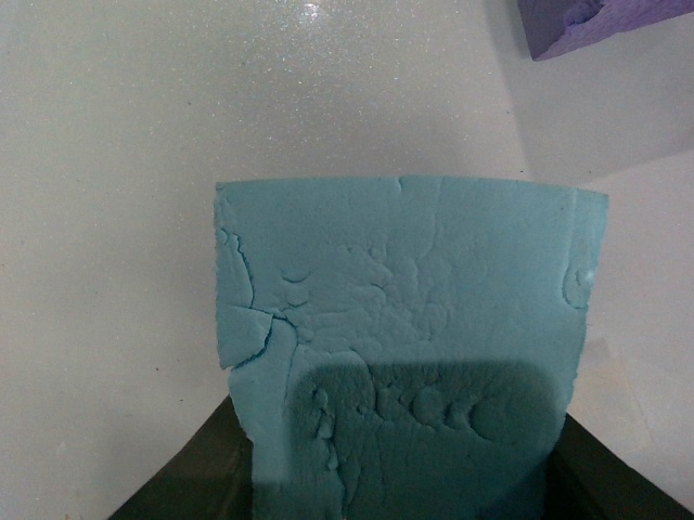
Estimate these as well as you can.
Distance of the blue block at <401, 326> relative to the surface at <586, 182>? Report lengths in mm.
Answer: 96 millimeters
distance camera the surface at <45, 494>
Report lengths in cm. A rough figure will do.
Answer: 13 centimeters
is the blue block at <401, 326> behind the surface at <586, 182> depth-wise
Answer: No
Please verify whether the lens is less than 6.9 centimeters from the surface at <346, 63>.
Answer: No
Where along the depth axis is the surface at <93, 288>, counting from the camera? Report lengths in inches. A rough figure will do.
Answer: 5 inches
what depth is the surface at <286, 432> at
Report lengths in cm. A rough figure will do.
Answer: 7 centimeters
